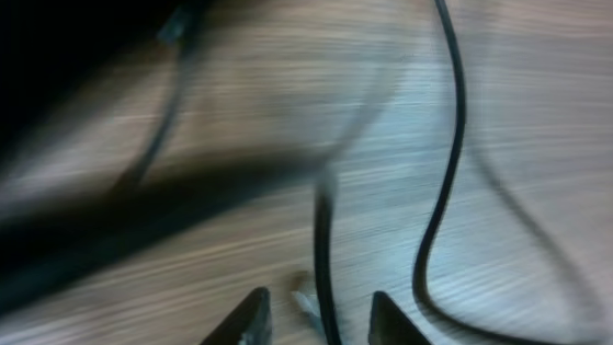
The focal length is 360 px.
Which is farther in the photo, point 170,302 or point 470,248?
point 470,248

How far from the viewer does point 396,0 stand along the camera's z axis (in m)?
0.141

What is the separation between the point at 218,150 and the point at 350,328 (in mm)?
101

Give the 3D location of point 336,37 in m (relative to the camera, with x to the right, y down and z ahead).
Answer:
(0.011, -0.050, 0.134)

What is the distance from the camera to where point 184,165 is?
12.0cm

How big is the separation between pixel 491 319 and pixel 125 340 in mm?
196

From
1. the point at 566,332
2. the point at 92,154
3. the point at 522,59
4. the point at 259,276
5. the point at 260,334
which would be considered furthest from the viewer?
the point at 566,332

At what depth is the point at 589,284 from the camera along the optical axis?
24.9cm

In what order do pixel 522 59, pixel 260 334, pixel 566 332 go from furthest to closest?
pixel 566 332
pixel 522 59
pixel 260 334

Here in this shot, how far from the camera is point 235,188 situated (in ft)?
0.420

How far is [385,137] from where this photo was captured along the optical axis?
151 millimetres

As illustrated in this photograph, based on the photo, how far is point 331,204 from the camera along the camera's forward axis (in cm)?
14.5

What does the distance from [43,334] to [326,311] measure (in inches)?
3.93

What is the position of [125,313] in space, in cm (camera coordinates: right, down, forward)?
(-6.0, 4.7, 12.0)

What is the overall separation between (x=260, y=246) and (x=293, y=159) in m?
0.036

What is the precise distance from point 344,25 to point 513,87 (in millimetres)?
103

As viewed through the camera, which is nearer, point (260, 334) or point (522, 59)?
point (260, 334)

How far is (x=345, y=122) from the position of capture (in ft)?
0.464

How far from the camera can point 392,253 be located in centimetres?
16.4

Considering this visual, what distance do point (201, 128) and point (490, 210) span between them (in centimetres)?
15.5

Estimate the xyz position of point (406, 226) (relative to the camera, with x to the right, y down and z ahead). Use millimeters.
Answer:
(47, 25, 164)

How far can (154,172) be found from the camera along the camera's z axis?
0.116 m

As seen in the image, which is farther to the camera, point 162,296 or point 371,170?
point 371,170
